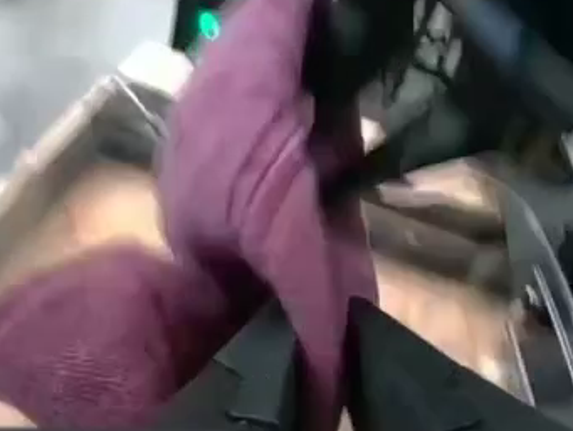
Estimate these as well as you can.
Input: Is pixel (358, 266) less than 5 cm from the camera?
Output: no
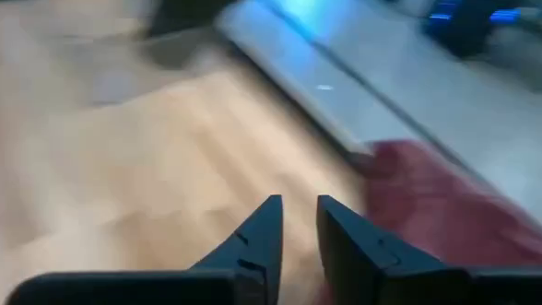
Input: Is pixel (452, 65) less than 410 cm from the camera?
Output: yes
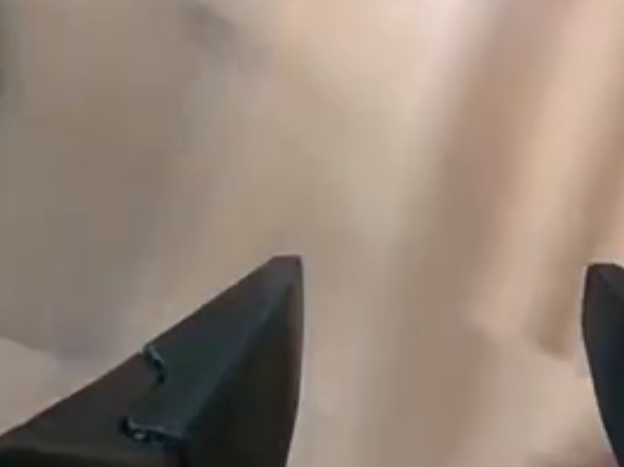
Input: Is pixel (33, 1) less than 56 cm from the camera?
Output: yes
